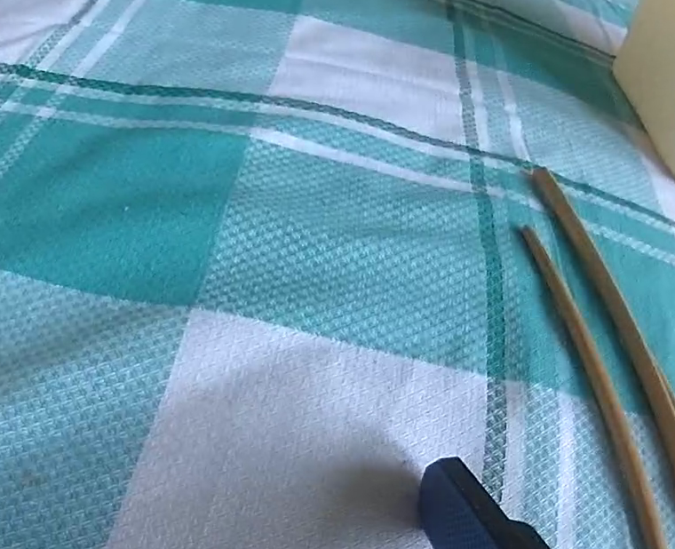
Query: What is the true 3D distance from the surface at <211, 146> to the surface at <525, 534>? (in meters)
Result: 0.142 meters
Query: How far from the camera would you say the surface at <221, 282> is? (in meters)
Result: 0.137 meters
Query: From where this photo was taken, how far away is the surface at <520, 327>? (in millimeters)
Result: 150 millimeters
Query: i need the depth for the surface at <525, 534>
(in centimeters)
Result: 8.4 centimeters
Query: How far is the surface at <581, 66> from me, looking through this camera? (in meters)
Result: 0.291 meters
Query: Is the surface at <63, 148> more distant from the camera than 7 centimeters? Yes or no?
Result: yes
